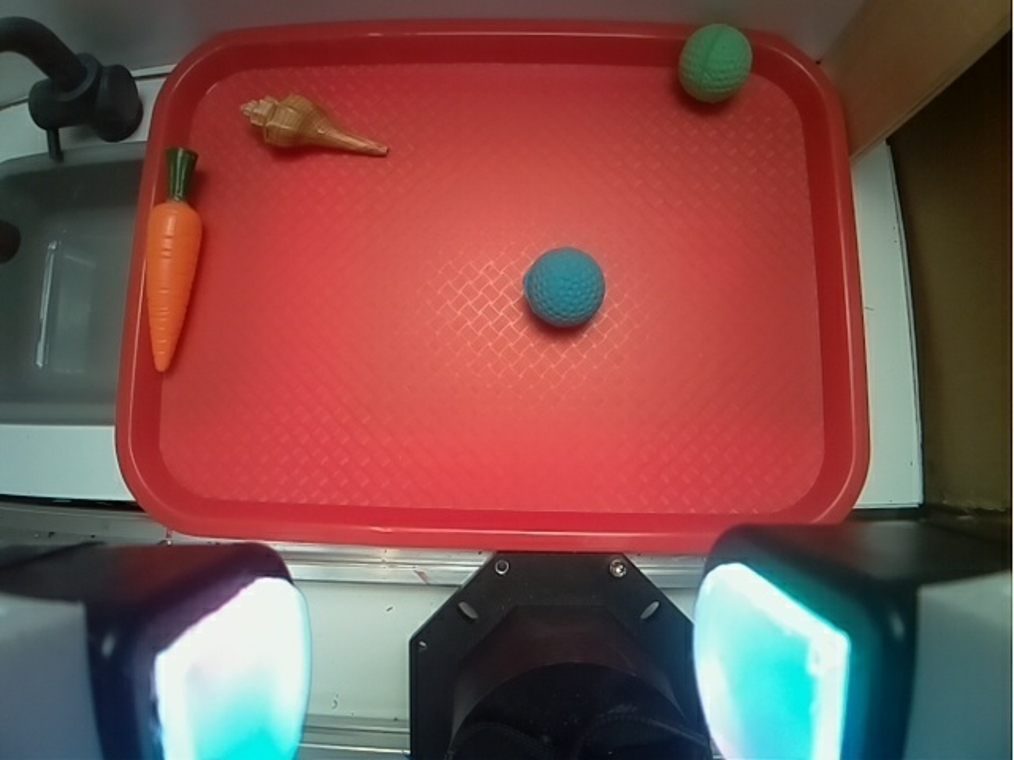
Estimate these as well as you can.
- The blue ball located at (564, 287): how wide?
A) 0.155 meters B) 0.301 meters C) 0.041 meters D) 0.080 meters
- C
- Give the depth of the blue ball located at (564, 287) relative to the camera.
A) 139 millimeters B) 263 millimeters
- B
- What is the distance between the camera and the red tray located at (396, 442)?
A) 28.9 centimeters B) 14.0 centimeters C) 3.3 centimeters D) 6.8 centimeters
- A
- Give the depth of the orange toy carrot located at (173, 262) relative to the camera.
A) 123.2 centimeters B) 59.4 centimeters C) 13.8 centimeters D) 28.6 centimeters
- D
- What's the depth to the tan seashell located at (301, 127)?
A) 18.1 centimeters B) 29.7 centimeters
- B
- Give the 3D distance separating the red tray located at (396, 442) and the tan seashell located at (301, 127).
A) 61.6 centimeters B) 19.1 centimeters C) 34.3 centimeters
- B
